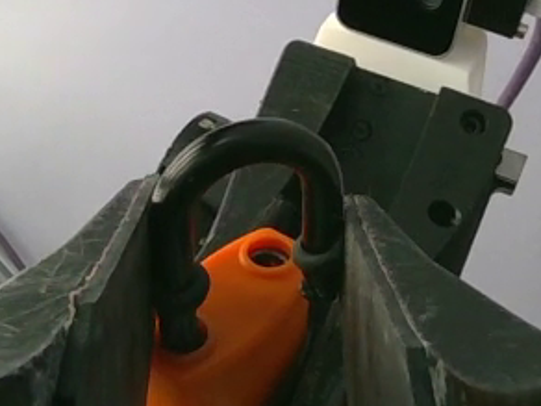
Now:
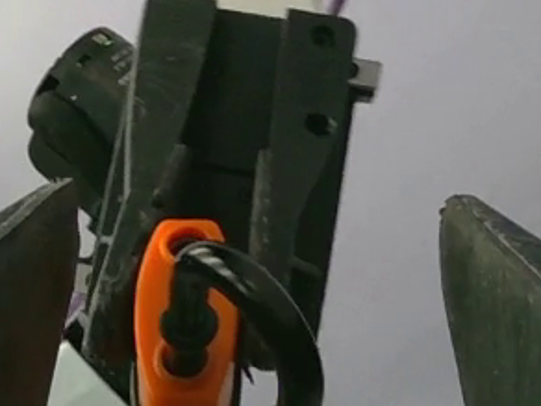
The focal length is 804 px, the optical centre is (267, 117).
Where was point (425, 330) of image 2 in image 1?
hidden
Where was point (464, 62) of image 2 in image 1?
[539, 83]
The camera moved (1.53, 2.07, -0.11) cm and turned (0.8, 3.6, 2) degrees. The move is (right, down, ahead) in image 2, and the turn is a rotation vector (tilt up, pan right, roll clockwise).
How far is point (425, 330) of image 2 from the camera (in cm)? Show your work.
Same point in image 1: hidden, so can't triangulate
Depth ~ 72.3 cm
